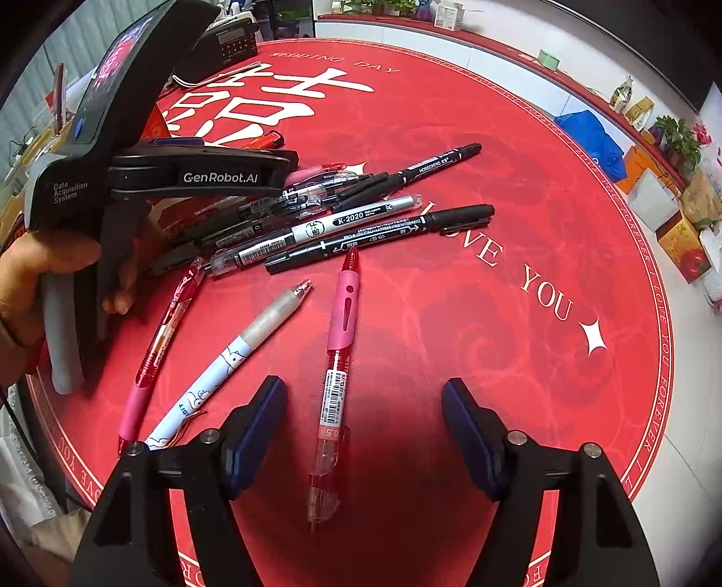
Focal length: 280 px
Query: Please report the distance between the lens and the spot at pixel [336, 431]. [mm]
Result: 112 mm
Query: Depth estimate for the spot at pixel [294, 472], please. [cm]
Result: 11 cm
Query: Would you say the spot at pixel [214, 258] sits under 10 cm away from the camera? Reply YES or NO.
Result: NO
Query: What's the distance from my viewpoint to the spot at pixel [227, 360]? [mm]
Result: 118 mm
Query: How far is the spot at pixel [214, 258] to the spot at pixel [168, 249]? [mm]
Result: 42 mm
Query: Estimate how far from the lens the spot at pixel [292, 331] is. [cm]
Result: 13 cm
